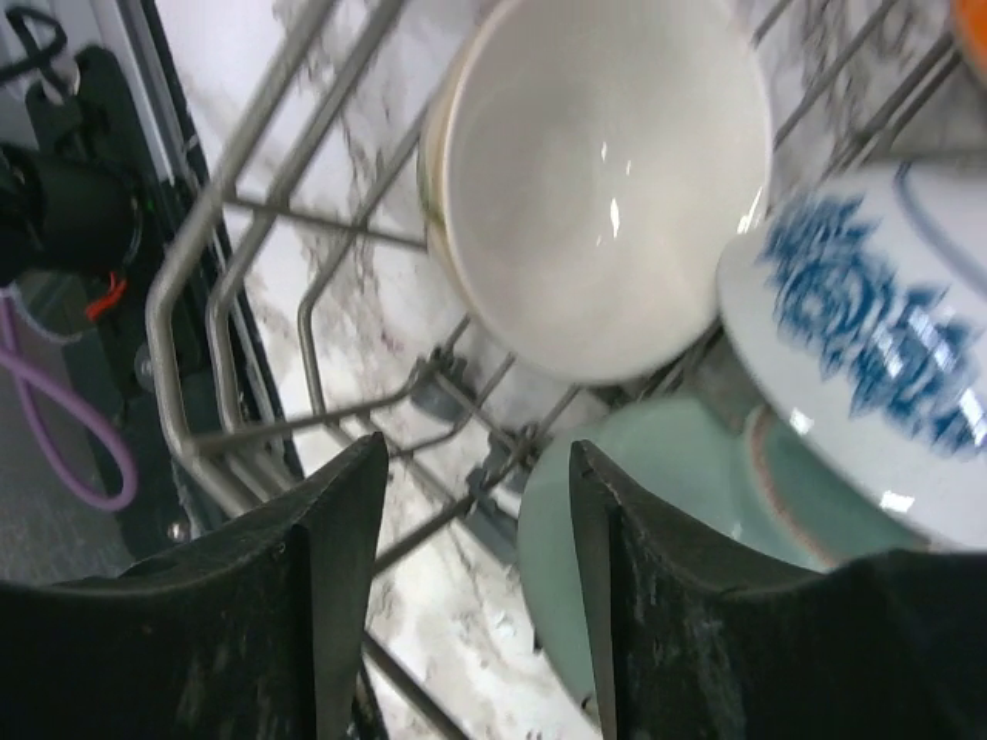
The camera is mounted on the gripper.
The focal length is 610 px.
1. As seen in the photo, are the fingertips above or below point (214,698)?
Above
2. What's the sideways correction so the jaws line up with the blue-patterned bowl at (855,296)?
8.4cm to the right
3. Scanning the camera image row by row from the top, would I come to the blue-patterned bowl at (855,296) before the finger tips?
Yes
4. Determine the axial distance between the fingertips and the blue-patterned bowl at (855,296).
Around 1.6cm
